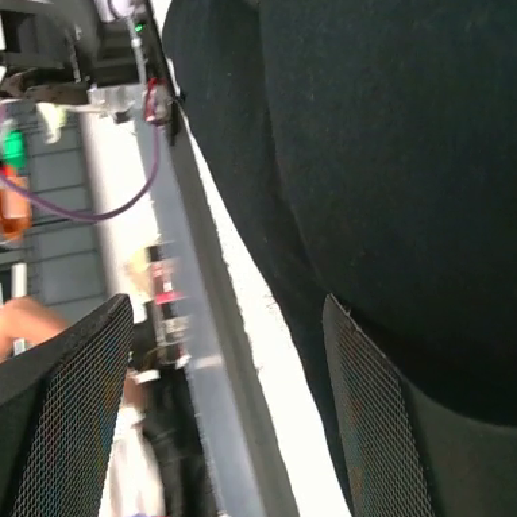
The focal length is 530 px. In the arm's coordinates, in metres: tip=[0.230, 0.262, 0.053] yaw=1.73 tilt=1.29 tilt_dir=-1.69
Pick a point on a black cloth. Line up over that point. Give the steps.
Black cloth: pixel (428, 127)
Going straight down, the gripper lands at: (320, 285)
Error right in the image ≈ 0.023 m
Error up in the image ≈ 0.058 m
Image right, in the arm's axes = (cos(yaw), sin(yaw)) = (cos(1.73), sin(1.73)) = (-0.159, 0.987)
Image up, in the arm's axes = (-sin(yaw), cos(yaw)) = (-0.987, -0.159)
Move = error right × image right + error up × image up = 0.023 × (-0.159, 0.987) + 0.058 × (-0.987, -0.159) = (-0.061, 0.013) m
Goal = tip + move = (0.230, 0.262) + (-0.061, 0.013) = (0.169, 0.275) m
Distance to move = √((-0.061)² + 0.013²) = 0.062 m
Lined up to begin with (within 0.02 m)? 0.062 ≥ 0.02, so no
